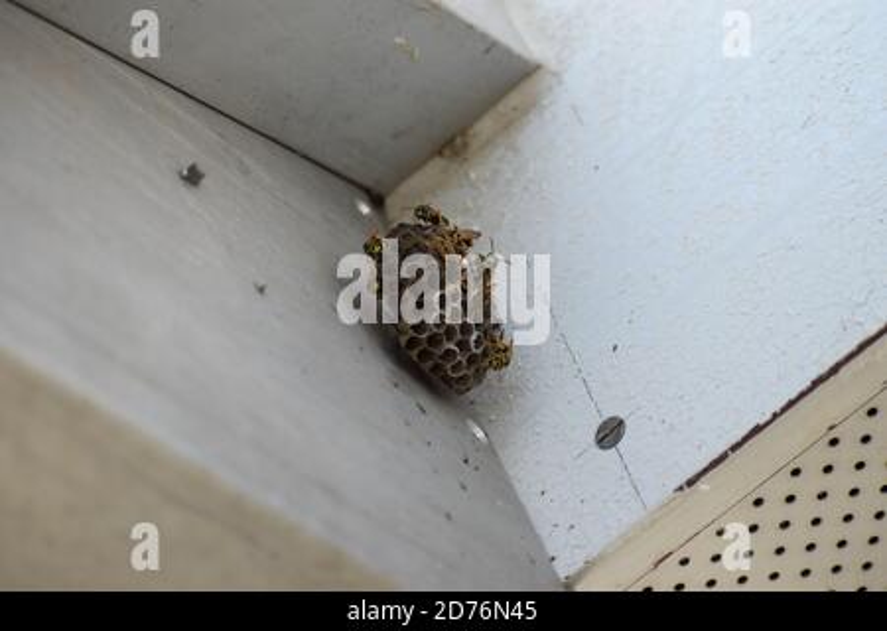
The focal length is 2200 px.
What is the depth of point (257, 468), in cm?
54.9
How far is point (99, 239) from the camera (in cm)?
56.3
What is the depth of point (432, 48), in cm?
70.0
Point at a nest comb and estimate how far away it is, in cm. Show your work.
Pixel: (444, 338)
Endpoints: (414, 211), (474, 387)
Size in pixels = √((474 − 414)² + (387 − 211)²) = 186 px
Actual size ≈ 5.6 cm
Distance from the camera = focal length × actual size ÷ size in pixels = 2200 × 5.6 ÷ 186 = 66.2 cm
